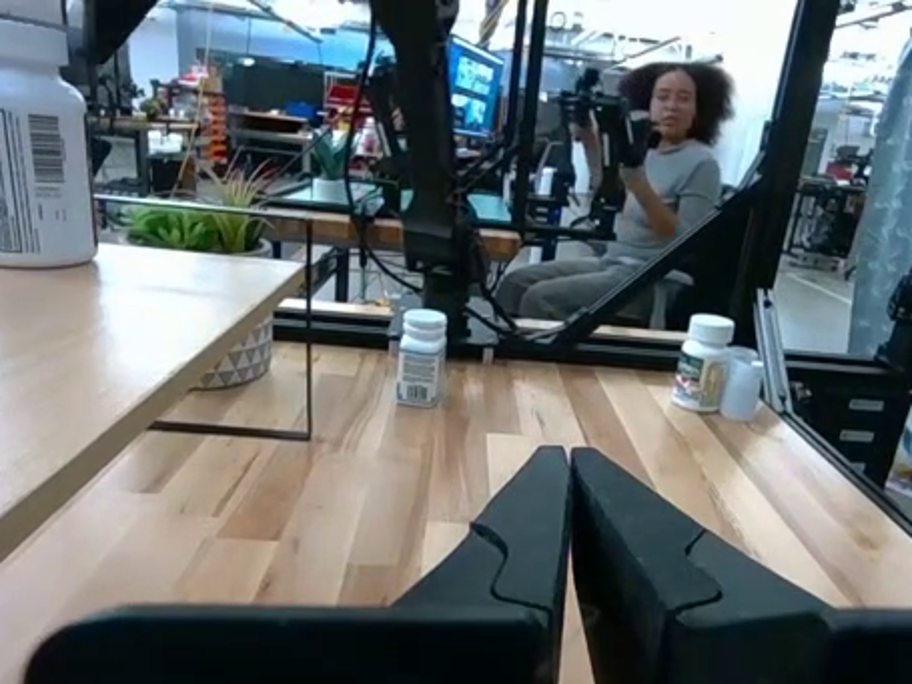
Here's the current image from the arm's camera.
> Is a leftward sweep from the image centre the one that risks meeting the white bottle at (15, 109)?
Yes
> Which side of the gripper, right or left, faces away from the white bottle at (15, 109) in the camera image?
Right
